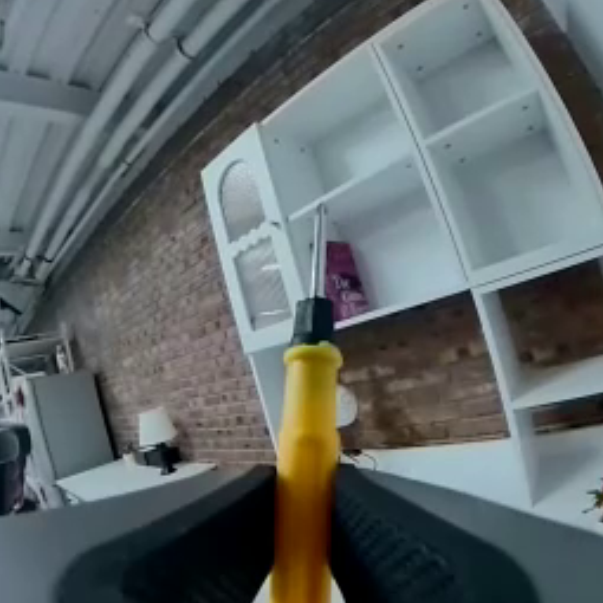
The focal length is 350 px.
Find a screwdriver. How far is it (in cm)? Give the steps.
Pixel: (306, 474)
Opposite edges: (277, 435), (339, 439)
Apparent size = sqrt((339 - 277)^2 + (439 - 435)^2) = 62 px
Real size: about 2.0 cm
Depth = focal length * real size / apparent size = 350 * 2.0 / 62 = 11.3 cm
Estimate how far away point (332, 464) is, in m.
0.105
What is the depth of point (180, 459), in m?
2.084
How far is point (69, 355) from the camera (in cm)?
308.7
